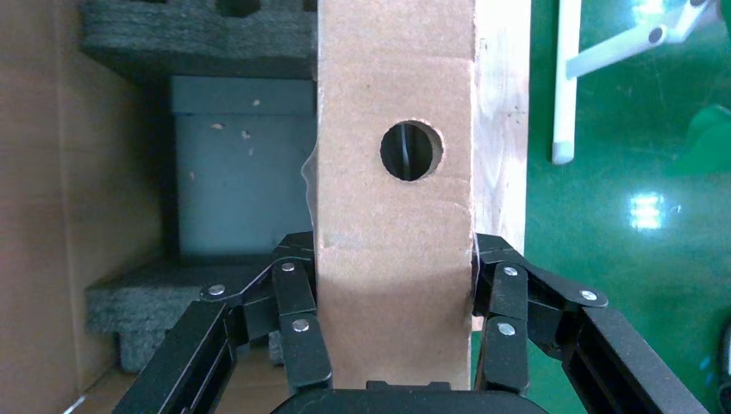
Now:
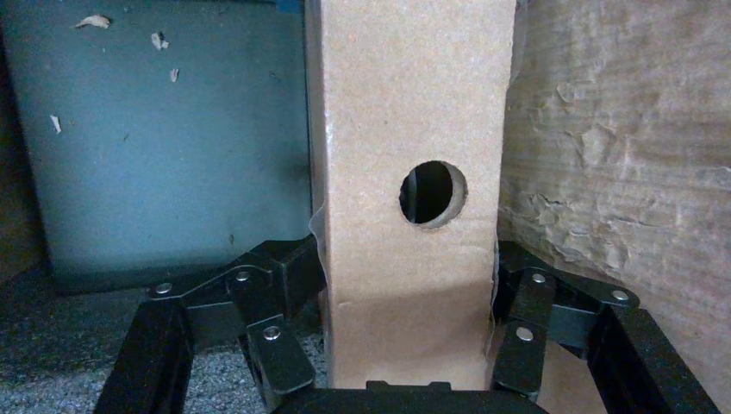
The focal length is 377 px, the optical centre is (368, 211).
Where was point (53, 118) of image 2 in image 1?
[191, 173]
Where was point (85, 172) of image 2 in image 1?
[203, 201]
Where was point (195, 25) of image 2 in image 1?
[263, 126]
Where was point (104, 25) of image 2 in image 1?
[221, 128]
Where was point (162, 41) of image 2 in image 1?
[247, 135]
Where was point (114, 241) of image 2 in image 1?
[213, 239]
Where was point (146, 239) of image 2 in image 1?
[229, 238]
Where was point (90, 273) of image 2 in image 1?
[199, 256]
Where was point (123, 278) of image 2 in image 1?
[215, 260]
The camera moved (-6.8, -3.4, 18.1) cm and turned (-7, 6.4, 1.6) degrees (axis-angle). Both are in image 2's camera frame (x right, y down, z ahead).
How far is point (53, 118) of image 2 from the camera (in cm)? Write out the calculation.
In image 1: (191, 173)
Lens distortion: small
Without the rotation = (191, 173) rotated by (7, -6.4, -1.6) degrees = (130, 128)
Parallax in x = 130 - 53 = 77 px
Pixels from centre = 130 - 368 = -238 px
Depth = (focal length · move right - pixels from centre · move ahead) / parallax = (377 · (-6.8) - (-238) · 18.1) / 77 = (-2563.6 - (-4307.8)) / 77 = 1744.2 / 77 = 22.7 cm
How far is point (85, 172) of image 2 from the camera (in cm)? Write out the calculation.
In image 1: (203, 201)
Lens distortion: small
Without the rotation = (203, 201) rotated by (7, -6.4, -1.6) degrees = (147, 158)
Parallax in x = 147 - 85 = 62 px
Pixels from centre = 147 - 368 = -221 px
Depth = (focal length · move right - pixels from centre · move ahead) / parallax = (377 · (-6.8) - (-221) · 18.1) / 62 = (-2563.6 - (-4000.1)) / 62 = 1436.5 / 62 = 23.2 cm
